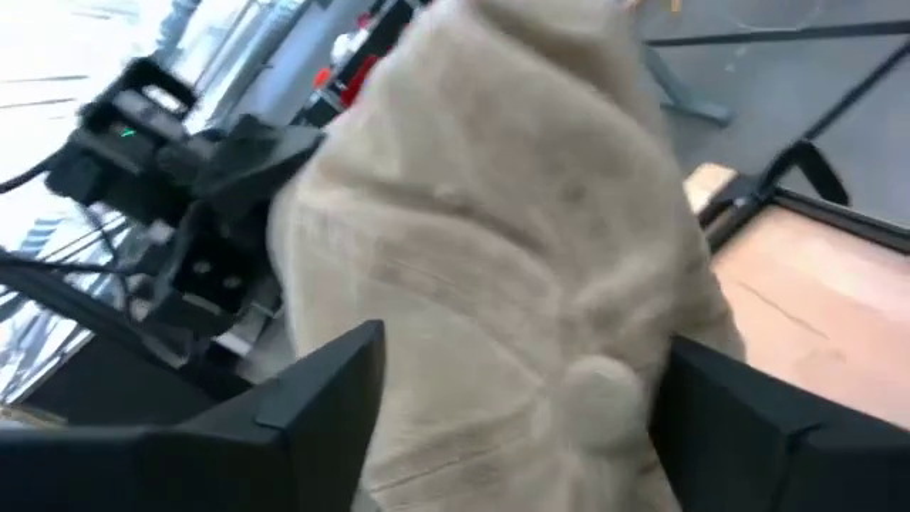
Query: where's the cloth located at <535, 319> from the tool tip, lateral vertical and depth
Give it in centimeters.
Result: 0.6 to the right, 0.9 up and 0.7 back
